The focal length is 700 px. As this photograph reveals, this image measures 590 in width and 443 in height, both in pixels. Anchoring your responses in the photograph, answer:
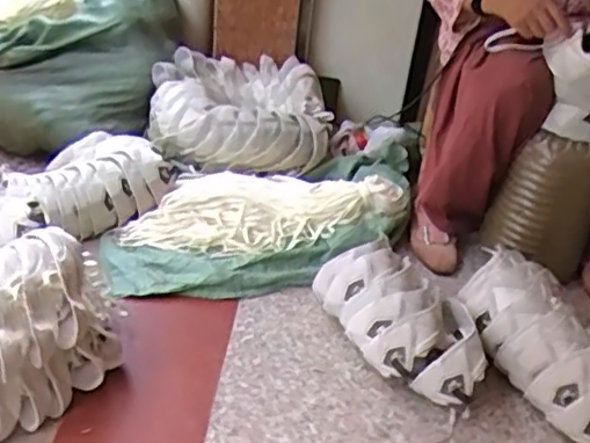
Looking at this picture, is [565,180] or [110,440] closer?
[110,440]

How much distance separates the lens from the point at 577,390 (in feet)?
3.484

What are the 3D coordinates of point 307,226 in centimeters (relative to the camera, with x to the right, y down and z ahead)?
(2.5, 1.1, 142.6)

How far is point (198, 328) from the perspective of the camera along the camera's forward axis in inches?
48.44

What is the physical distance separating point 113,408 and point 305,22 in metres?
0.992

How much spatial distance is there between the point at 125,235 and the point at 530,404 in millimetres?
825

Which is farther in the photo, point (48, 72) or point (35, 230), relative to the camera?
point (48, 72)

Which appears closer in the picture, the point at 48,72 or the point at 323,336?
the point at 323,336

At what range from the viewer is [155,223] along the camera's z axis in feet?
4.697

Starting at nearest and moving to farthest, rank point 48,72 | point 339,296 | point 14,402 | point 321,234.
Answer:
point 14,402 → point 339,296 → point 321,234 → point 48,72

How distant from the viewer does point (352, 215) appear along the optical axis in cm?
142.9

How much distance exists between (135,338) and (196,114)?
0.531 meters

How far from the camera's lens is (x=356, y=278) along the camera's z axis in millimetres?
1186

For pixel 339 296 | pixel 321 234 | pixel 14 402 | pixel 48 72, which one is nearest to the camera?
pixel 14 402

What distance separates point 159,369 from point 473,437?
51.0 cm

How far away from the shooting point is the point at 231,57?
162.7 cm

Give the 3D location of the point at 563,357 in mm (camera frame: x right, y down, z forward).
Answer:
(404, 205, 1083)

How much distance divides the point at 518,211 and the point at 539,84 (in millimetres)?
252

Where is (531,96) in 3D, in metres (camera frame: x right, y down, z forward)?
(0.407, -0.215, 1.236)

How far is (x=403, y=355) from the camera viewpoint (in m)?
1.100

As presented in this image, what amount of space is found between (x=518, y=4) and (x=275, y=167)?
1.874 ft

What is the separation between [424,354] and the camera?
3.619 ft

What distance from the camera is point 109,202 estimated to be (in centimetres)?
140.2
